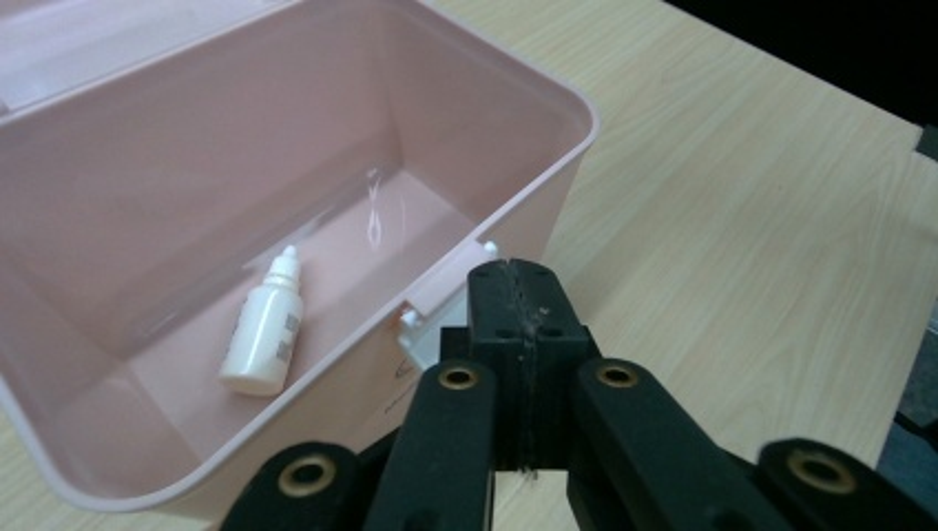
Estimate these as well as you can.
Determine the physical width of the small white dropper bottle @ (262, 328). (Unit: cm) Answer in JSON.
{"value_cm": 3.0}

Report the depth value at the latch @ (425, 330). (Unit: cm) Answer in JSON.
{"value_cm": 14.2}

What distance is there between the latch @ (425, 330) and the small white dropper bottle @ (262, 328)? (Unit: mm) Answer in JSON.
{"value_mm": 134}

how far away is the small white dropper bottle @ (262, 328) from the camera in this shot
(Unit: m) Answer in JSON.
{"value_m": 0.239}

